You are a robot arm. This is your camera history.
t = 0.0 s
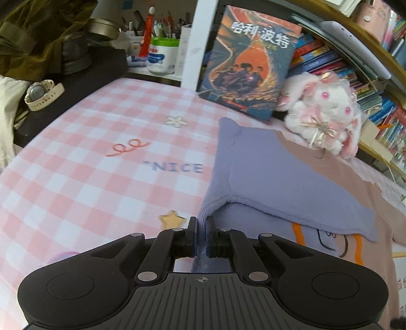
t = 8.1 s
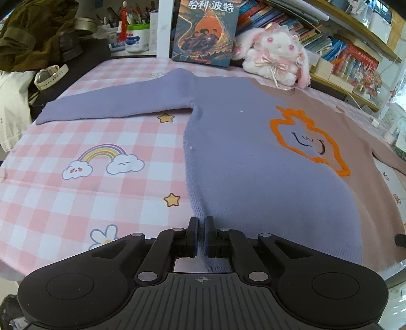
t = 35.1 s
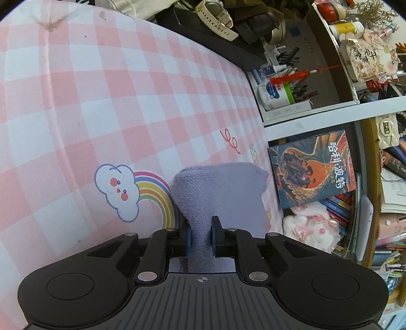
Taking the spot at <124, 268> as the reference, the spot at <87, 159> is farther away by 0.025 metres.
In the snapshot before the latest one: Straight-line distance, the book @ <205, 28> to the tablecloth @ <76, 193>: 0.484 metres.
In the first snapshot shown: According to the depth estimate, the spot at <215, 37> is 0.335 metres from the camera.
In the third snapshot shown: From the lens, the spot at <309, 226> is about 0.452 metres away.
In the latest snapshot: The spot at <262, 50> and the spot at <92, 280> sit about 0.570 metres from each other.
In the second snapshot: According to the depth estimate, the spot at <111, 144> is 0.221 metres from the camera.
